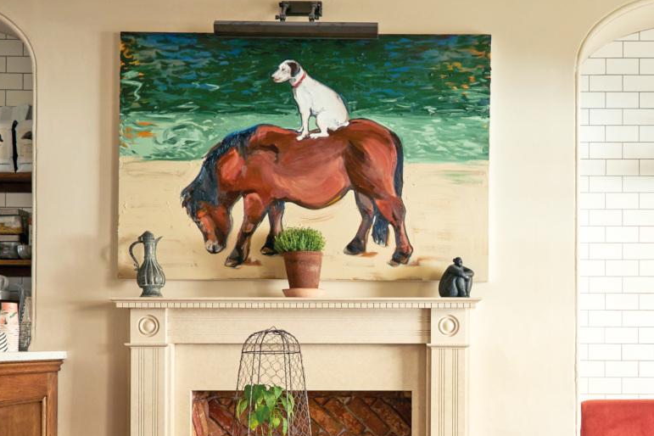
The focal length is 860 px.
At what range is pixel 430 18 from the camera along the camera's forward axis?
417 cm

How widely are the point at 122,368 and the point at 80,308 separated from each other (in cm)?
34

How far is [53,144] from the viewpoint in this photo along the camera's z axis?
4.25 m

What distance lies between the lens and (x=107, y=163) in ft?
13.9

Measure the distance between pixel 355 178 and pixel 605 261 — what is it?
138 centimetres

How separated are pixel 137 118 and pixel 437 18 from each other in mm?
1474

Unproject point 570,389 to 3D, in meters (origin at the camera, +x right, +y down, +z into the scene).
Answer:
(1.14, 0.80, 3.84)

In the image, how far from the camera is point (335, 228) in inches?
160

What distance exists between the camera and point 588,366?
426 centimetres

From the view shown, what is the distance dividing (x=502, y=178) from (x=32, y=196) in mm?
2220

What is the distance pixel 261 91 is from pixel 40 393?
1691mm

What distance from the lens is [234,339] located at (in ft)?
12.9

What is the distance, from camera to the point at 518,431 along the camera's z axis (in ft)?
12.6

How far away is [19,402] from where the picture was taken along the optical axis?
3.74m

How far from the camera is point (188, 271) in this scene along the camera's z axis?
4106 mm

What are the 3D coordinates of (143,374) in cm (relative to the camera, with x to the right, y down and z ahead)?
(-81, 71, 392)

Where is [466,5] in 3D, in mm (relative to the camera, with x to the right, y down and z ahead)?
(678, -994, 4160)

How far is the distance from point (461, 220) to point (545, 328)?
644 millimetres
